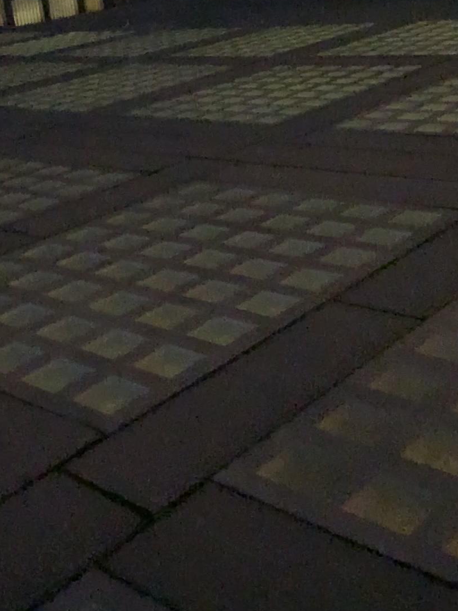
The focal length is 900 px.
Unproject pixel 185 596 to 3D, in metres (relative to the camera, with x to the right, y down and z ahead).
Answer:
(-0.10, 0.63, 1.97)

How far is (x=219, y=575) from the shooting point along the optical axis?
79.8 inches

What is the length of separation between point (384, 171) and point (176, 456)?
2742 mm

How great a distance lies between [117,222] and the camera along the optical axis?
4.51m

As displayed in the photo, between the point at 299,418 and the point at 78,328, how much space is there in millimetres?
1102

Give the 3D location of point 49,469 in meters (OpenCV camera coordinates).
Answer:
(-0.50, 0.45, 2.49)

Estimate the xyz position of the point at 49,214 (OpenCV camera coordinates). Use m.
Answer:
(-0.96, -0.48, 4.76)

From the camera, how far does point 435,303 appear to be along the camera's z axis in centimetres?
324

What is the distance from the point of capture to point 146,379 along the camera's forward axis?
2.95m

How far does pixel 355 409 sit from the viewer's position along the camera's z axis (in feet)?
8.65

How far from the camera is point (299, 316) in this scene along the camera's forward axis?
3263 mm

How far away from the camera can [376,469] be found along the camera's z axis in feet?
7.71

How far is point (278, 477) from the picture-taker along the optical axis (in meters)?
2.36

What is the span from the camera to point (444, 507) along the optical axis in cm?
218
